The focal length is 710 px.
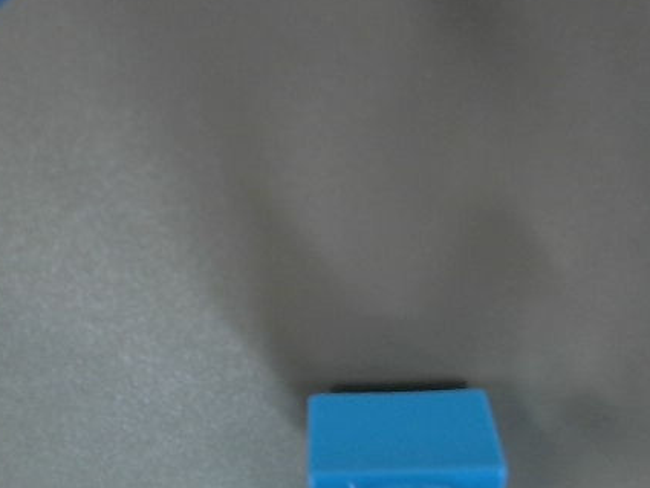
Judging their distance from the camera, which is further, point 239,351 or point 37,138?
point 239,351

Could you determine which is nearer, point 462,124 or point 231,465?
point 462,124

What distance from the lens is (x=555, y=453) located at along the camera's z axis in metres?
0.14

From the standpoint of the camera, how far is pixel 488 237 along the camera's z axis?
11.3 cm

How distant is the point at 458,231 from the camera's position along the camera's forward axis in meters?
0.11

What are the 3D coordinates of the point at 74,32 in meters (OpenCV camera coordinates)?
(-0.033, -0.028, 0.096)

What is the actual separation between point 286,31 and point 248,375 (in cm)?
6.2

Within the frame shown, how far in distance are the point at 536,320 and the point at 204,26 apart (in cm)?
7.1

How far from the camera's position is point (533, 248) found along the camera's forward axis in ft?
0.37

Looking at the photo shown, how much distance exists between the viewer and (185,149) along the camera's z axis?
105 millimetres

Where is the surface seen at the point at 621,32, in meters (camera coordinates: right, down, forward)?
(0.040, -0.028, 0.096)

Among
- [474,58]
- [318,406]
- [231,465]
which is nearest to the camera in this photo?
[474,58]

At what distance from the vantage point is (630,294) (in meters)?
0.12

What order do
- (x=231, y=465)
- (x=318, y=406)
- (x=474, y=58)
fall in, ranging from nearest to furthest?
(x=474, y=58), (x=318, y=406), (x=231, y=465)

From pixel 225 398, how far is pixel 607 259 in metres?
0.07

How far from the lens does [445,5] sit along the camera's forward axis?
94mm

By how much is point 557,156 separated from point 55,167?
0.07 meters

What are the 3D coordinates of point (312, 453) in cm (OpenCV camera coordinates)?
(-0.2, 3.3, 10.9)

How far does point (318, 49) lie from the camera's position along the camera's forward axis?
97 millimetres

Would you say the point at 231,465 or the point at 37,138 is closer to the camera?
the point at 37,138

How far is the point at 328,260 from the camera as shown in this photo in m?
0.12

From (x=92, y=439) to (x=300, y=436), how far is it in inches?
1.58
